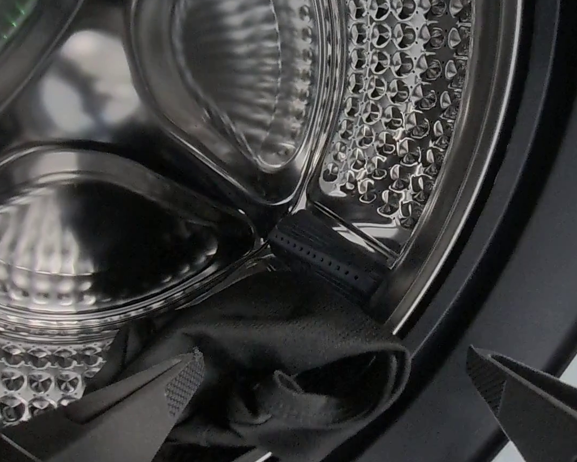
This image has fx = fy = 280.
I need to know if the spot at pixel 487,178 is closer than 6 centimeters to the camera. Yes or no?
no

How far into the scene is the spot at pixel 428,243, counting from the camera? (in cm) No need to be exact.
roughly 14 centimeters

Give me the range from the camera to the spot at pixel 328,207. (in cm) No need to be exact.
roughly 33 centimeters

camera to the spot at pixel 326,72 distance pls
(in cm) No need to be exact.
roughly 30 centimeters

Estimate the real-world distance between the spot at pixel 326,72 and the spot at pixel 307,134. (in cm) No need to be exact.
roughly 8 centimeters

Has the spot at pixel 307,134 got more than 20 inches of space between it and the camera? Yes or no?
no

